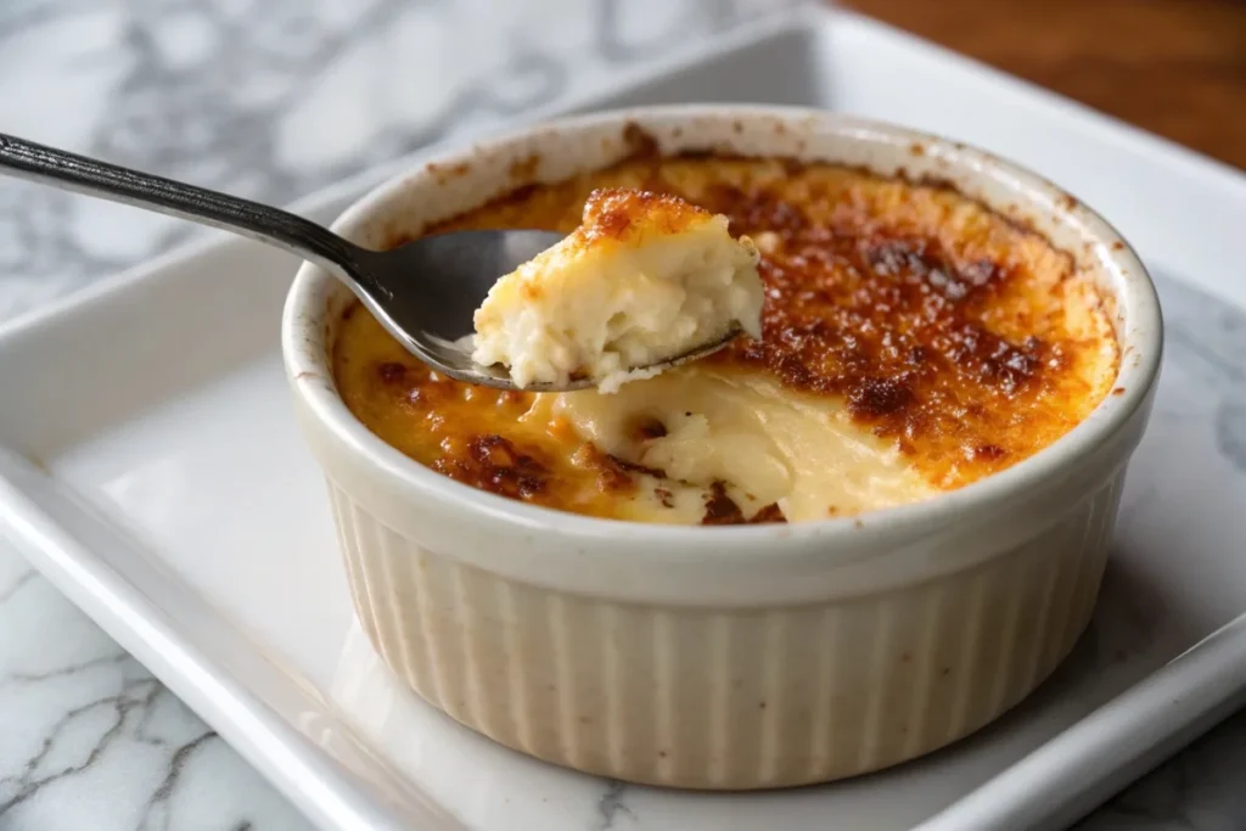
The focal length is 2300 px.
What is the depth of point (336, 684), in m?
0.277
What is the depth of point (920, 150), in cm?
31.5
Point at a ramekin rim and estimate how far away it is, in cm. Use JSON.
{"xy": [774, 533], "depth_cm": 23.9}
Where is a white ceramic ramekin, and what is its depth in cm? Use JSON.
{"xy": [725, 591], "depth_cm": 24.1}
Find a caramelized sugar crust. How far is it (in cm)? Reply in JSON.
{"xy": [832, 329], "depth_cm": 29.2}
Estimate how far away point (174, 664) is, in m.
0.263
